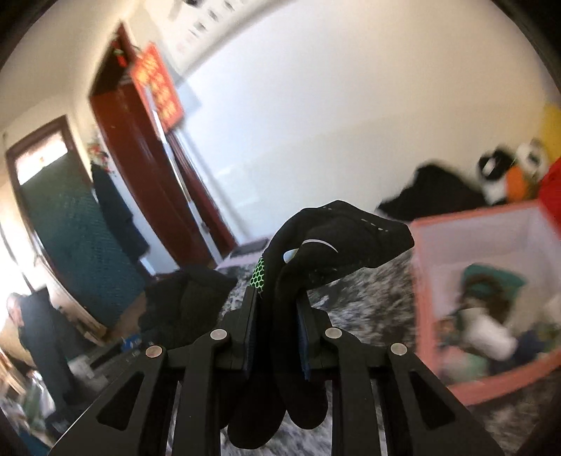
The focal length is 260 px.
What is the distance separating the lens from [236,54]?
24.19 inches

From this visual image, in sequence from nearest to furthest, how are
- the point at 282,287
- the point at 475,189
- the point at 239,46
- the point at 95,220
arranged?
the point at 282,287
the point at 475,189
the point at 239,46
the point at 95,220

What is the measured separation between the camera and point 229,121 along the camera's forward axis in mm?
794

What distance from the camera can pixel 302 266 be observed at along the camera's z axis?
0.312 ft

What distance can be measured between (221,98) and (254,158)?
0.265 metres

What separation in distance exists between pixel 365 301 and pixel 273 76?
68.2 centimetres

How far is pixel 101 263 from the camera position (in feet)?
6.158

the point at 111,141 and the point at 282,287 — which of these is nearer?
the point at 282,287

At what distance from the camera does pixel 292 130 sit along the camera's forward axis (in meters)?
0.716

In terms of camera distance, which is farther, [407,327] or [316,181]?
[316,181]

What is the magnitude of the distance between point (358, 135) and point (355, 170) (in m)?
0.116

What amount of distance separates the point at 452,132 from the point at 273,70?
0.556 m

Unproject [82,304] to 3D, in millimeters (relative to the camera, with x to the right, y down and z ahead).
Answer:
(-1943, 608, 1668)

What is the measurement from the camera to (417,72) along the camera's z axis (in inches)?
17.15

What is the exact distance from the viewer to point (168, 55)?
0.704m

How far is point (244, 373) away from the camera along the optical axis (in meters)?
0.061

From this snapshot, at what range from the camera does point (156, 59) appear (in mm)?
738

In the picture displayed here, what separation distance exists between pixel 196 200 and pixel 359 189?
702 mm

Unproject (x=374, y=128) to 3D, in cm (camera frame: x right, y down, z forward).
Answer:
(26.0, -32.1, 59.9)

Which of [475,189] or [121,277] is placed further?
[121,277]

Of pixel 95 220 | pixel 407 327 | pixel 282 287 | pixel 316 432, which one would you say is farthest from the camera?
pixel 95 220

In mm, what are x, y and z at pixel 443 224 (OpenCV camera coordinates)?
(288, -31, 365)

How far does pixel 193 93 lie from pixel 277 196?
549mm
